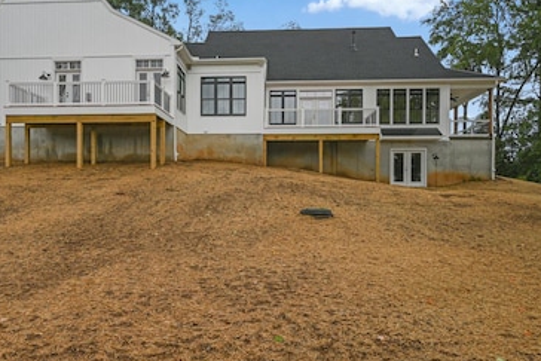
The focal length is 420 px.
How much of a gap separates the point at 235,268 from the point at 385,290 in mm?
1926

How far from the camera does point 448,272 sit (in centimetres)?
568

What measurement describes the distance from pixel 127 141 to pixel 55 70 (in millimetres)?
4017

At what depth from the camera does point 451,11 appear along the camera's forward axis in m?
32.2

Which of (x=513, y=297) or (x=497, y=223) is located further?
(x=497, y=223)

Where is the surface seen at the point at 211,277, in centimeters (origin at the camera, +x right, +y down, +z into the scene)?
(-76, 124, 519)

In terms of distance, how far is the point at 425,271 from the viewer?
18.7 feet

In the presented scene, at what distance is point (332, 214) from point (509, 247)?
3.03 meters

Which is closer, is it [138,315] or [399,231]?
[138,315]

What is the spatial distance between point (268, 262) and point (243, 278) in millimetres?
678

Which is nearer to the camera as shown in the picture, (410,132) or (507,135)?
(410,132)

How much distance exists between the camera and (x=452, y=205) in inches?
428

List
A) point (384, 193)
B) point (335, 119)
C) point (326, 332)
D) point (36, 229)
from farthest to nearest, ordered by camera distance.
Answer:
1. point (335, 119)
2. point (384, 193)
3. point (36, 229)
4. point (326, 332)

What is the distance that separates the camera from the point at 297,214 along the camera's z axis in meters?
8.28

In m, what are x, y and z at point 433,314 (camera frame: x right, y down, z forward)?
(1.67, 1.39, 4.32)

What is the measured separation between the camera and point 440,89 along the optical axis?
1965 centimetres

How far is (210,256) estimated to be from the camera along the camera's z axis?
598cm

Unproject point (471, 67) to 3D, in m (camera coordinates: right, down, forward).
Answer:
(14.23, -7.94, 30.86)

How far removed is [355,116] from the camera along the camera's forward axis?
19405 millimetres

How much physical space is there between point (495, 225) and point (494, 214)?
3.93ft

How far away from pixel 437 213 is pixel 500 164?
20812mm

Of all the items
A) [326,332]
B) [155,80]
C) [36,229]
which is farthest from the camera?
[155,80]

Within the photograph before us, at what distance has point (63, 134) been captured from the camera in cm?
1659
